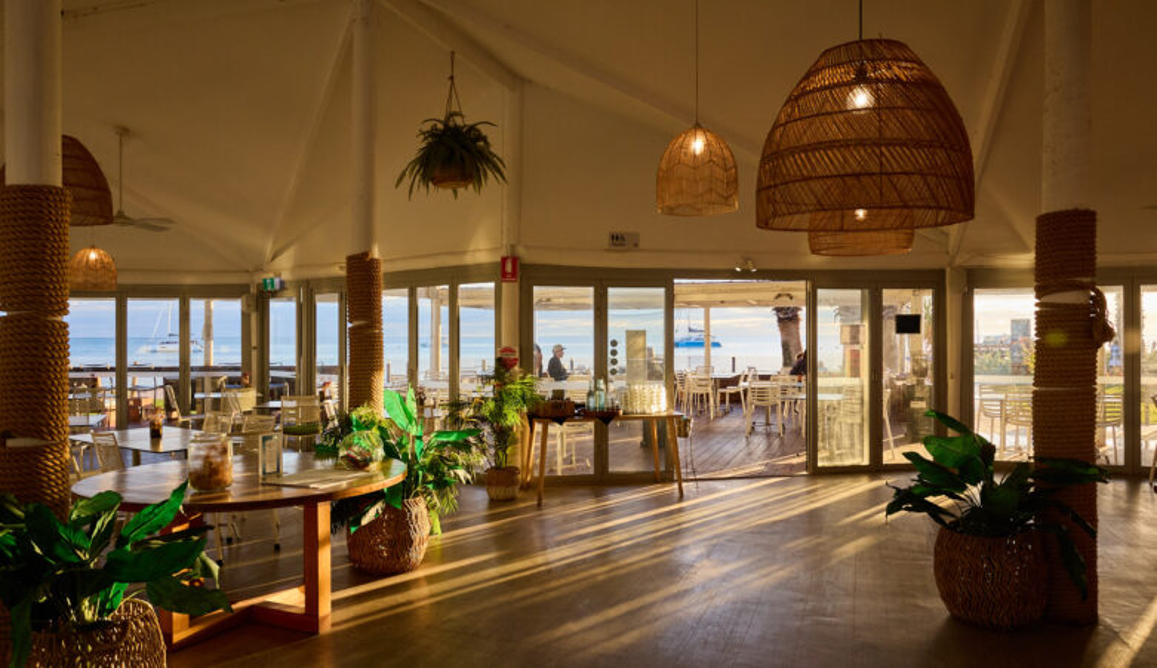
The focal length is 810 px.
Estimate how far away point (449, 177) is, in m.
6.48
